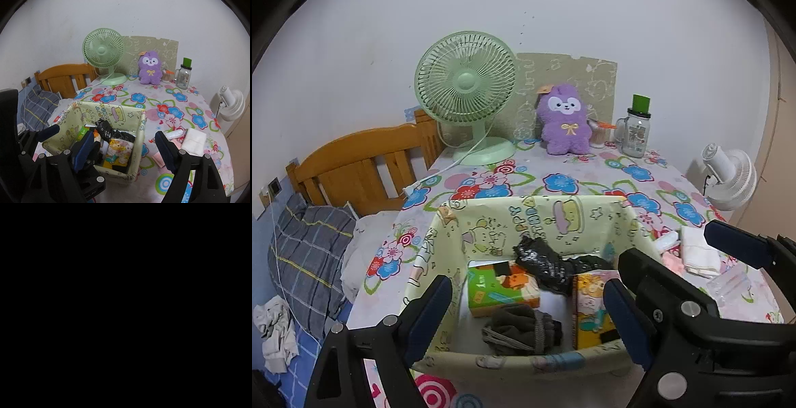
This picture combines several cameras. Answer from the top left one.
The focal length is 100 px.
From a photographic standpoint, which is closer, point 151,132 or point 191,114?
point 151,132

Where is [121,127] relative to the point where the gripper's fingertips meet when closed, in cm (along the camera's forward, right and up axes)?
(13.5, -0.9, -2.1)

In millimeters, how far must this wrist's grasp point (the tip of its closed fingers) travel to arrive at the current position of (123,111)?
107

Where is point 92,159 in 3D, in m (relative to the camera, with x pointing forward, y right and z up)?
(0.096, -0.037, -0.061)

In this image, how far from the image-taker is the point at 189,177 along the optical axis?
0.503ft

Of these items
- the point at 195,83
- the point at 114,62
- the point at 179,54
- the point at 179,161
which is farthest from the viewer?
the point at 195,83

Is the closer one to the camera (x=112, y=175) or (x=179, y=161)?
(x=179, y=161)

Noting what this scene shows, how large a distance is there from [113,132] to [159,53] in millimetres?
586

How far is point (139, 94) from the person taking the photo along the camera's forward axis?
45.1cm

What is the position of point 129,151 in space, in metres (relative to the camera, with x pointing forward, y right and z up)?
(0.186, 0.011, -0.094)

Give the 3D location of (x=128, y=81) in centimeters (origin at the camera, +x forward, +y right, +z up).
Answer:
(58.6, 2.3, 15.6)

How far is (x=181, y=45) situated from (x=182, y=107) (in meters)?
0.45

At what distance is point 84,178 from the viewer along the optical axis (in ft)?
0.21

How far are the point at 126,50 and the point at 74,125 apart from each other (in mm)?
573

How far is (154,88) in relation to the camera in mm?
510

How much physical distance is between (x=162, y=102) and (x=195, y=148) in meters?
0.26

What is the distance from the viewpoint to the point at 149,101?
40.5cm

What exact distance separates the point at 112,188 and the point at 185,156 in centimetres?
19.0

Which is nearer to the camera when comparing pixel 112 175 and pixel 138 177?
pixel 112 175

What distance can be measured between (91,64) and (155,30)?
463 millimetres

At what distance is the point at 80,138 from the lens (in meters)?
0.23

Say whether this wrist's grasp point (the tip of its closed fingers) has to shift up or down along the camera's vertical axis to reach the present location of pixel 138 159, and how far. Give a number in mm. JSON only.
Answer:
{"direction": "down", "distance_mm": 45}

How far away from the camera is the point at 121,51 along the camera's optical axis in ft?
1.38

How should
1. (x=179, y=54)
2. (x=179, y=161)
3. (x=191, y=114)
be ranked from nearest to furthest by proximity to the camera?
(x=179, y=161), (x=191, y=114), (x=179, y=54)

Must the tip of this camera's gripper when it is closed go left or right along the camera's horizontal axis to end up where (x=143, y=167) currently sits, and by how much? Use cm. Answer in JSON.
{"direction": "right", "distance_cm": 4.7}

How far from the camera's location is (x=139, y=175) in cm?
18.4

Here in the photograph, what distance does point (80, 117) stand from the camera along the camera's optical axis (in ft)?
0.89
